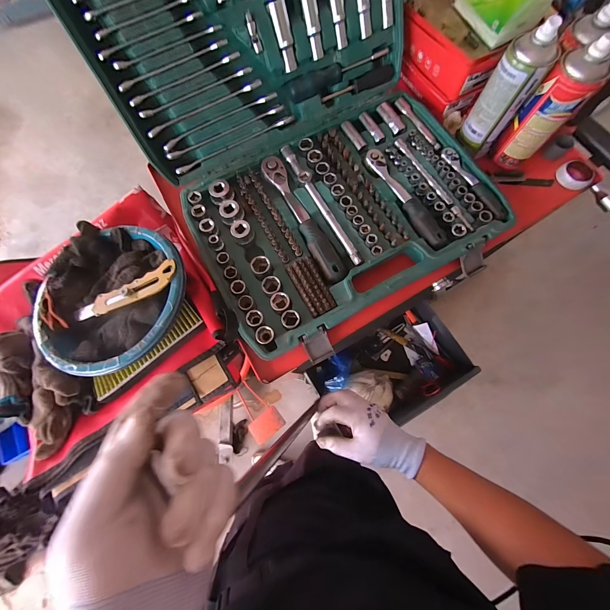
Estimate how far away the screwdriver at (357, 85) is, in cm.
47.6
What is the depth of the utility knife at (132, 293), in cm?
36.0
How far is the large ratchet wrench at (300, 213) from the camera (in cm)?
43.9
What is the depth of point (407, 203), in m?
0.426
